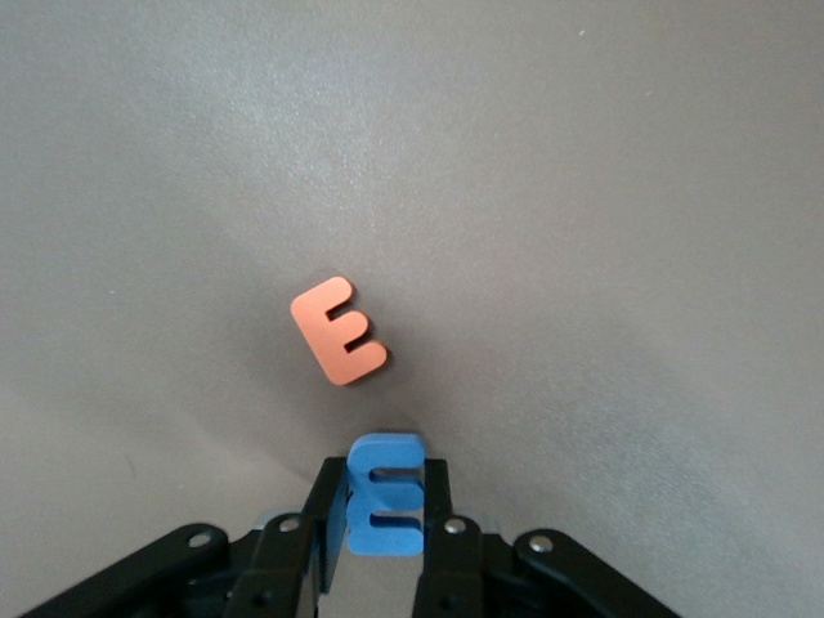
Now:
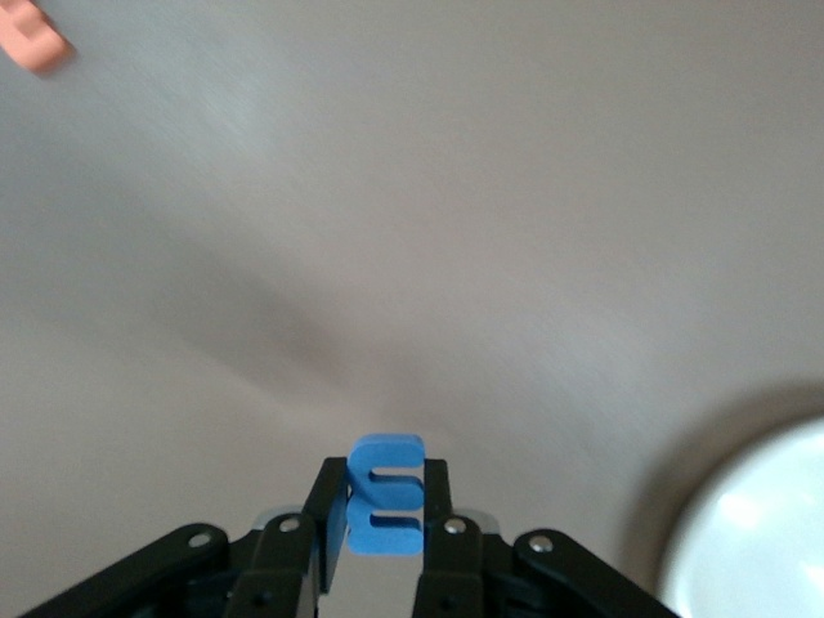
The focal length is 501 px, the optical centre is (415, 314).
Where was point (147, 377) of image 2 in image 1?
out of view
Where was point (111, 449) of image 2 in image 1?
out of view
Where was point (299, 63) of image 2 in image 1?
[635, 363]
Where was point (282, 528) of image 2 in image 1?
on the gripper
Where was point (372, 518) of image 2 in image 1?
moved
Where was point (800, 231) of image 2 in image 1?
out of view
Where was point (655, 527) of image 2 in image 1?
out of view
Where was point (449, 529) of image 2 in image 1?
on the gripper
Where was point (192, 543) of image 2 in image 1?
on the gripper
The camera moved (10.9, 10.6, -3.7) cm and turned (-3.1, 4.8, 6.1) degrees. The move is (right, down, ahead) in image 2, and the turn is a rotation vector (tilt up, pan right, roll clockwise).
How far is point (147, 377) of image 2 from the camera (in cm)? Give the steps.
Match in image 1: out of view, so can't triangulate
Estimated depth ≈ 22.2 cm
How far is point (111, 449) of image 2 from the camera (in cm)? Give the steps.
Match in image 1: out of view, so can't triangulate
Estimated depth ≈ 22.6 cm
